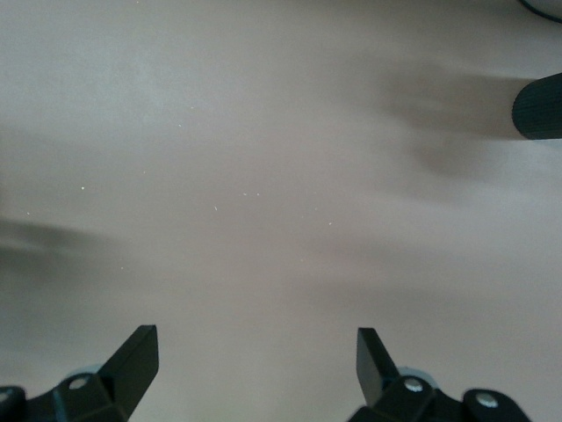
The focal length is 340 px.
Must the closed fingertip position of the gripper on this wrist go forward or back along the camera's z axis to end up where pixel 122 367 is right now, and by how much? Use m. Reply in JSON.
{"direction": "back", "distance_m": 0.048}

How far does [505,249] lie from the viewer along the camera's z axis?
59.1cm

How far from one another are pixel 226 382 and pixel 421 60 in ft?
2.129

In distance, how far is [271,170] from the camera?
558 mm

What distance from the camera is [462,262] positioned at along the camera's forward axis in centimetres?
59.4

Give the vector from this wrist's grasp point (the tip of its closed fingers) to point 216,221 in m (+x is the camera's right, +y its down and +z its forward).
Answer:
(-0.101, -0.045, 0.408)

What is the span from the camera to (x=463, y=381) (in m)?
0.636

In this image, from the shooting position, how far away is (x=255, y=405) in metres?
0.636

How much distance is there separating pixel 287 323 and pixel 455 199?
1.187 ft

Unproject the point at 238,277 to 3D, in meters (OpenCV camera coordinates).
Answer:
(-0.078, 0.113, 0.590)

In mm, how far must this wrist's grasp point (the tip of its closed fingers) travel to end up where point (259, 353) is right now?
496

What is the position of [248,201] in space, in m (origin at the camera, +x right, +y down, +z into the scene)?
(-0.059, -0.018, 0.567)

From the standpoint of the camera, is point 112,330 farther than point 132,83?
Yes

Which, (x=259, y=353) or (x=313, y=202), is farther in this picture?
(x=259, y=353)

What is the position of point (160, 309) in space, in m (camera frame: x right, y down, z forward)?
(-0.217, 0.172, 0.598)

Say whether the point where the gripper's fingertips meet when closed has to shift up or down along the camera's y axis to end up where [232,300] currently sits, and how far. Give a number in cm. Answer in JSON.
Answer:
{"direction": "down", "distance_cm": 9.5}

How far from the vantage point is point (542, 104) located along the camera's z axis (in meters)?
0.473

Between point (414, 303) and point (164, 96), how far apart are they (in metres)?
0.551

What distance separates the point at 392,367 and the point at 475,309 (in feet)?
1.957

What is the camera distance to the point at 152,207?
22.26 inches

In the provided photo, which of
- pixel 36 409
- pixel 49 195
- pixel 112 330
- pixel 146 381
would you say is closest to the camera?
pixel 36 409

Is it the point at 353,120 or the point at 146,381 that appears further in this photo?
the point at 353,120

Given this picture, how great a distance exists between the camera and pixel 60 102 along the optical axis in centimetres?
53.2

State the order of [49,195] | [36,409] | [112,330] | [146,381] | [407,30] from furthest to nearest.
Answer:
[112,330]
[49,195]
[407,30]
[146,381]
[36,409]

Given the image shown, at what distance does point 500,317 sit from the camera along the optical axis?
0.615 metres

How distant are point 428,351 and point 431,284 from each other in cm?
13.1

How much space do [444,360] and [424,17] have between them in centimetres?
59.2
